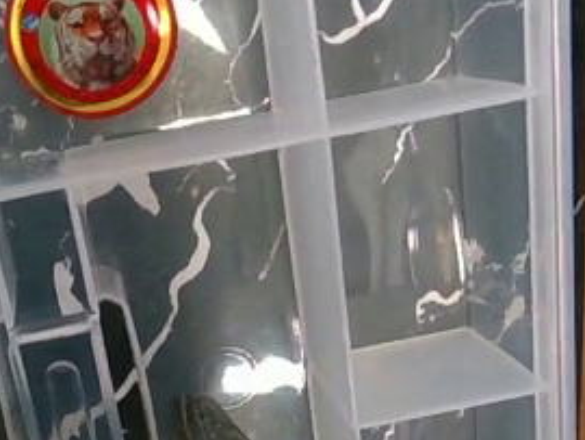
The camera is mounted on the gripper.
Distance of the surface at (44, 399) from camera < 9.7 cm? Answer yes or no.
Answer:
no
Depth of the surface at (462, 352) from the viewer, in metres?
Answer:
About 0.160 m from the camera.
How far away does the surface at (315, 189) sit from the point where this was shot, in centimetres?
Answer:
Around 15.0 cm.
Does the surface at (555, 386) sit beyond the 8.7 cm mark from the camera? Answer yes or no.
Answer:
yes
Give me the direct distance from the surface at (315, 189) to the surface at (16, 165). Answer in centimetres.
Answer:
They're about 5.1 cm apart.
